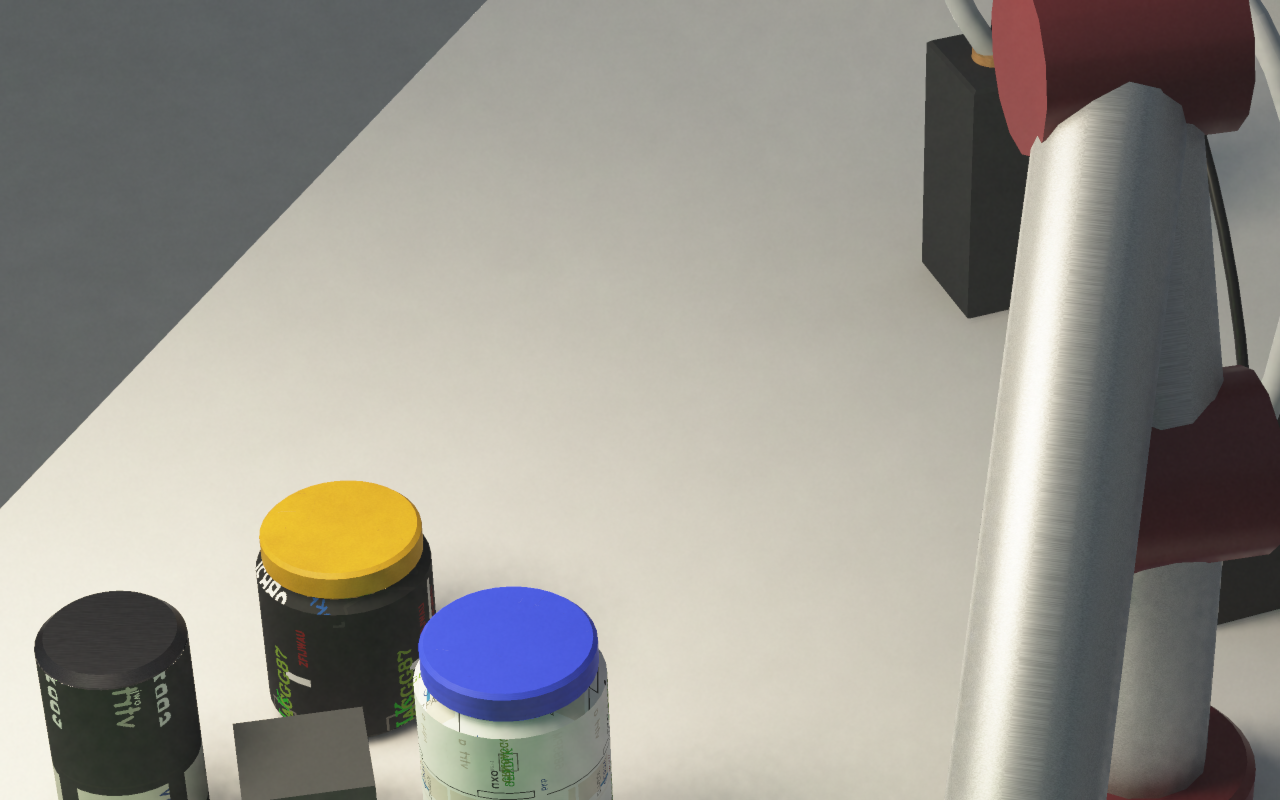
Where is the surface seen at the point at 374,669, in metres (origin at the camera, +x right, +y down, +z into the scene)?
(-0.122, 0.124, 1.612)

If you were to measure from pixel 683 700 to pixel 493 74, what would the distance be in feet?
2.00

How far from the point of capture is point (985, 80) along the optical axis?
1.84m

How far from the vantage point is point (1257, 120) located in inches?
81.82

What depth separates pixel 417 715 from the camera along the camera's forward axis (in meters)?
1.48

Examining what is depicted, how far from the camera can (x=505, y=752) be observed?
4.778ft

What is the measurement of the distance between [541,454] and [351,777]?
33.0 centimetres

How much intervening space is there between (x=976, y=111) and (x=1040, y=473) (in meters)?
0.50

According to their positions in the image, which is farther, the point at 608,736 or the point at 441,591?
the point at 441,591

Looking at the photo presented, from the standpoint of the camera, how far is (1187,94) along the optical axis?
1413 mm

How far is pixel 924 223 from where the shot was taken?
1.94m

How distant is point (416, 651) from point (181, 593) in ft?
0.55

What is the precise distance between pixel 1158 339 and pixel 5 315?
222.2 cm

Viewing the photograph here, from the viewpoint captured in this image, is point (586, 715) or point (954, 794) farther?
point (586, 715)

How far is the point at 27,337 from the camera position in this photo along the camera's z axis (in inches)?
134.94

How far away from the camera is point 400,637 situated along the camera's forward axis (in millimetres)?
1611

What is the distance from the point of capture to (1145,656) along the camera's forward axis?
58.78 inches

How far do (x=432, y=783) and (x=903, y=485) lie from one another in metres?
0.39

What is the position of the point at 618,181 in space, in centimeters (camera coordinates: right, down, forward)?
(-1.2, -12.7, 204.2)

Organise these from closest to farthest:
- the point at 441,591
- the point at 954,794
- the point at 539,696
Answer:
the point at 954,794 → the point at 539,696 → the point at 441,591

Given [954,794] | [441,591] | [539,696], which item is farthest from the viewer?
[441,591]

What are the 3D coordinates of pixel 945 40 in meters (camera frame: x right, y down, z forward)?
(0.163, -0.192, 1.877)
